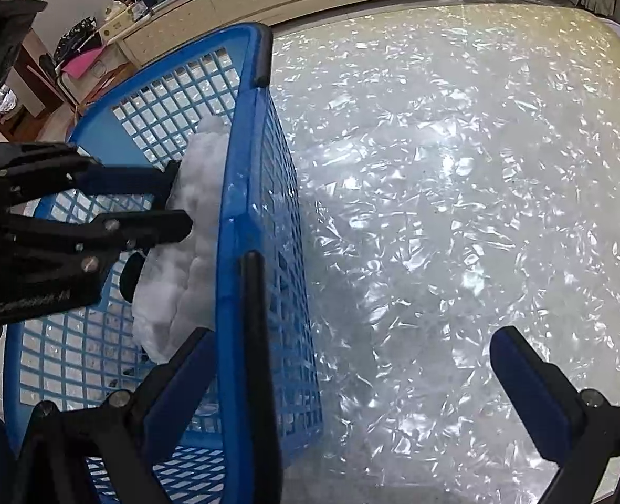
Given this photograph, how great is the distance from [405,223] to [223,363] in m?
0.180

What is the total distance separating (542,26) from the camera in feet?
0.909

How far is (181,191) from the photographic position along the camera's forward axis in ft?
0.598

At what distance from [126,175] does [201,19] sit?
1.568m

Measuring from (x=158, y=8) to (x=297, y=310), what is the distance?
5.541 feet

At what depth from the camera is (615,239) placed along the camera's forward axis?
0.536 ft

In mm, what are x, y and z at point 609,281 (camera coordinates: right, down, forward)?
(212, 26, 156)

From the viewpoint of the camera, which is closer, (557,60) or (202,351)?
(202,351)

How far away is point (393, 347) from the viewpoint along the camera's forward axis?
19.3 centimetres

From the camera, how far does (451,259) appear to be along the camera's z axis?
0.670 feet

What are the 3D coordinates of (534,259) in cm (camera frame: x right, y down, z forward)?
(15.4, 0.7, 18.4)

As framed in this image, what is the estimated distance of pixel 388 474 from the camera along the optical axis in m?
0.158

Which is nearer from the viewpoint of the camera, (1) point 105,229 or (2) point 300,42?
(1) point 105,229

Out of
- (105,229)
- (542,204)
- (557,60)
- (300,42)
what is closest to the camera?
(105,229)

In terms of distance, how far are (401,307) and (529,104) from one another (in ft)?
0.781

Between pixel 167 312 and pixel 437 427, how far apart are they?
17.4 centimetres

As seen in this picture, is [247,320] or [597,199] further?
[597,199]

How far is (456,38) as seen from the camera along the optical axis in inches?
11.95

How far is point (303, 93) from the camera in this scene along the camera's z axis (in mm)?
327

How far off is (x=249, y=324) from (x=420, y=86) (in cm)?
30.2

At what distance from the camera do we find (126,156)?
23.7cm

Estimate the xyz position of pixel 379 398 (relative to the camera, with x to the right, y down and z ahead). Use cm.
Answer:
(4.0, 9.1, 18.1)

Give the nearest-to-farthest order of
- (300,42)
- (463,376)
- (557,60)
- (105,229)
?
1. (105,229)
2. (463,376)
3. (557,60)
4. (300,42)
